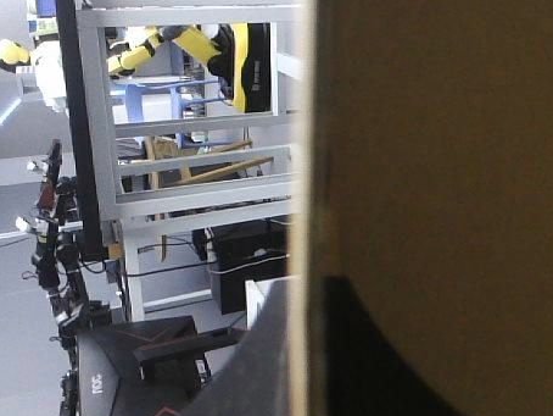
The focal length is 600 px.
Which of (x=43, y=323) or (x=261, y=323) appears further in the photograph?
(x=43, y=323)

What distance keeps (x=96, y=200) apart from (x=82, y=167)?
0.307 feet

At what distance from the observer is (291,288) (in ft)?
0.363

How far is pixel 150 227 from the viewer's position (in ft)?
5.861

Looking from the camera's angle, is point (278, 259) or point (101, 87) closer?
point (101, 87)

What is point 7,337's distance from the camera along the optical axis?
3264mm

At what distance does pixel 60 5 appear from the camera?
1.426 metres

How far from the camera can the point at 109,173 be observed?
1569 millimetres

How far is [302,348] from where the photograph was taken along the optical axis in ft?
0.308

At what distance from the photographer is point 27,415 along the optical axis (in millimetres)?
2836

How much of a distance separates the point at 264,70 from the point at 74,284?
137.0 centimetres

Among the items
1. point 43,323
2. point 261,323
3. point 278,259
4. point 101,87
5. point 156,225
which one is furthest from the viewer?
point 43,323

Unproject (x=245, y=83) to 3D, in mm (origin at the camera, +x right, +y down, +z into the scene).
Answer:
(-151, -603, 2893)

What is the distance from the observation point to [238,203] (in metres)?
1.949

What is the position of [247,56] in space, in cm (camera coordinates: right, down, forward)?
(-13.7, -72.1, 283.7)

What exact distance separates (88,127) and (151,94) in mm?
2157

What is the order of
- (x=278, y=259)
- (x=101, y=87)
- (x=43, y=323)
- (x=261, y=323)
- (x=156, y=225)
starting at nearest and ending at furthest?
(x=261, y=323) → (x=101, y=87) → (x=156, y=225) → (x=278, y=259) → (x=43, y=323)

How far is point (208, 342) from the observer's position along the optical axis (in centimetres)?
186.4

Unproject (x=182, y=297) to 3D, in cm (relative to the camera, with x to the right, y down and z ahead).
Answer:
(-40.3, 38.0, 265.1)

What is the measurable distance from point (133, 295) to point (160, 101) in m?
1.840

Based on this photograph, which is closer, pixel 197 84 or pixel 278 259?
pixel 278 259

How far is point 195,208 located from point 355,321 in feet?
5.684

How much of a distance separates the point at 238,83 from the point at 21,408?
1775 millimetres
